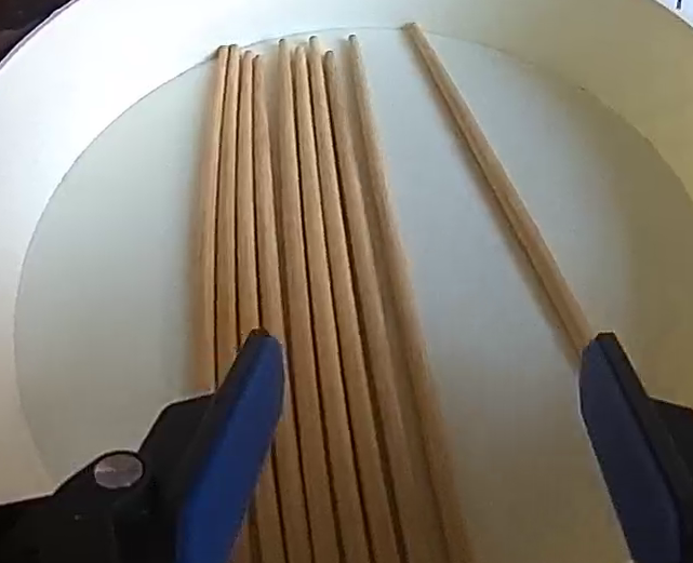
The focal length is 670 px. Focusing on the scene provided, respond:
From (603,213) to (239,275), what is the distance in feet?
0.454

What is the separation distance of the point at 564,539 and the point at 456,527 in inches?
1.27

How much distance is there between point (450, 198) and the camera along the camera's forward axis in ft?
0.806

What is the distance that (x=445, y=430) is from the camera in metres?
0.197

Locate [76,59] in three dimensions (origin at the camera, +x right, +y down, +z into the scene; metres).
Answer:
(-0.111, -0.084, 0.240)

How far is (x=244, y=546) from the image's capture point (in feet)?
0.576

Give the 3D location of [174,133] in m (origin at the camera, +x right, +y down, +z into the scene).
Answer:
(-0.073, -0.060, 0.266)

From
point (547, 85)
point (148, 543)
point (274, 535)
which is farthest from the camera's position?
point (547, 85)

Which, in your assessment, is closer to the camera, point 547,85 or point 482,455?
point 482,455

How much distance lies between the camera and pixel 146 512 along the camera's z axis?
0.079 meters

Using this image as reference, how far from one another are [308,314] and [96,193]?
10.3 cm

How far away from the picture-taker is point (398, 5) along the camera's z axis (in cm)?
28.8

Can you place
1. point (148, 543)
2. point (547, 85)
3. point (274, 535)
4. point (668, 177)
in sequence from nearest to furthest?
point (148, 543)
point (274, 535)
point (668, 177)
point (547, 85)

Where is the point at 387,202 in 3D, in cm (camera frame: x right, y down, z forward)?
(1.5, -2.9, 24.0)

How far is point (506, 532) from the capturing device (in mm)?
179

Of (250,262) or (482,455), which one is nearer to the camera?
(482,455)

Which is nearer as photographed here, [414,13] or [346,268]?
[346,268]

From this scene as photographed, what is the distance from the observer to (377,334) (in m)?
0.211

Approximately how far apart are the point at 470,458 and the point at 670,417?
110 millimetres

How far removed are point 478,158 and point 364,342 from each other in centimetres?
9.1

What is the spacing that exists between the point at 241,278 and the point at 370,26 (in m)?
0.148

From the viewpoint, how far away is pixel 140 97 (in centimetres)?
27.6

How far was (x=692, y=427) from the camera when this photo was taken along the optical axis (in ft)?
0.281
